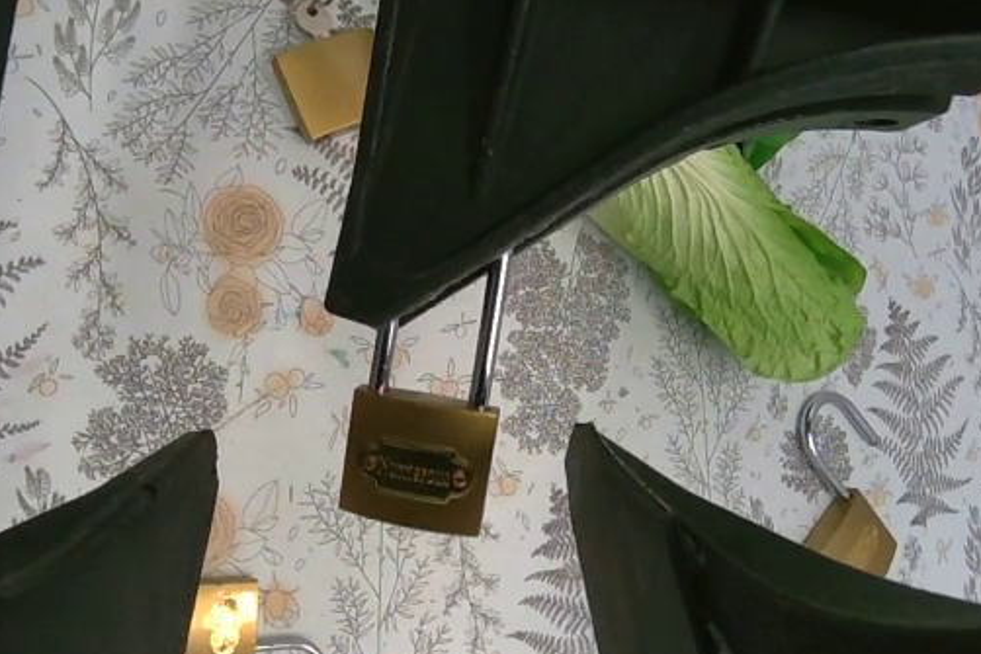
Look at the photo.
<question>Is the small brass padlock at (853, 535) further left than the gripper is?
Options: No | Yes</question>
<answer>No</answer>
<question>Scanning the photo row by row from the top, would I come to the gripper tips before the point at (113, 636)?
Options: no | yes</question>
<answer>yes</answer>
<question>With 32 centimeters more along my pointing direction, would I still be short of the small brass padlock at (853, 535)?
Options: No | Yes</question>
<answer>No</answer>
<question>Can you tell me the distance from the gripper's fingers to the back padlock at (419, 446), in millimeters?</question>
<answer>6 millimeters</answer>
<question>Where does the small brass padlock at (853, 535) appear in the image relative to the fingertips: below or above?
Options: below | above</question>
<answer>below</answer>
